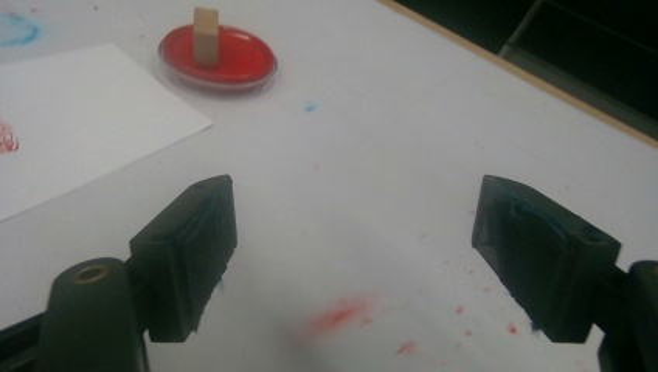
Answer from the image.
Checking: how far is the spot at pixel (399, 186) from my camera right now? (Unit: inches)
Estimated at 8.4 inches.
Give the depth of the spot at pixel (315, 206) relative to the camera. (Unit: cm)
18.5 centimeters, roughly.
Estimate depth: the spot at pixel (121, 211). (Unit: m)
Close to 0.153 meters.
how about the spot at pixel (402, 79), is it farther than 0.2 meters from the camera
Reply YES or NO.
YES
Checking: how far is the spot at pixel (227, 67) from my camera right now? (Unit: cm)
22.8 centimeters from the camera.
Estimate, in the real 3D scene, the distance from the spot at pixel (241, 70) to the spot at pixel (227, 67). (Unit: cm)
Estimated: 1.0 centimeters.
